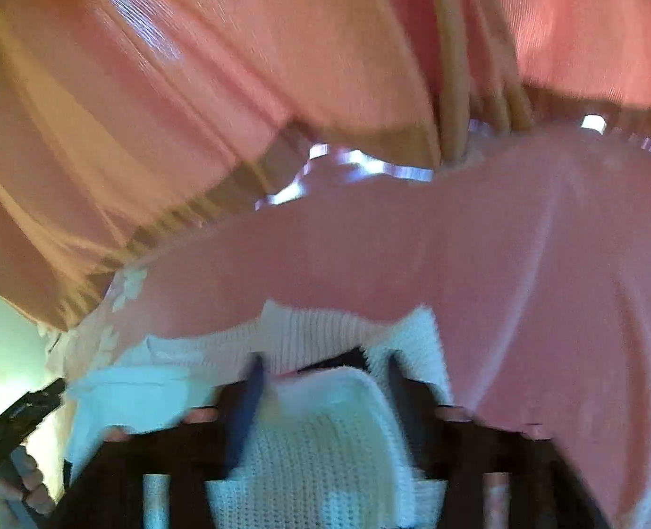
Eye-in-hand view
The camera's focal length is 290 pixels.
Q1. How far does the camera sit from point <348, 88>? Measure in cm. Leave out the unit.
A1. 26.5

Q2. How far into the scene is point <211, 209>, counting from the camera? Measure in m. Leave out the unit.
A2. 0.429

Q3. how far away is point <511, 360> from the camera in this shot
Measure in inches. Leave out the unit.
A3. 6.9

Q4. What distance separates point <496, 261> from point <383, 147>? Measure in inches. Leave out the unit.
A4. 7.4

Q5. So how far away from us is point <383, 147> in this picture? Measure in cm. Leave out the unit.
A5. 32.7

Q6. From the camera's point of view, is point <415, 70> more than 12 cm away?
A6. yes

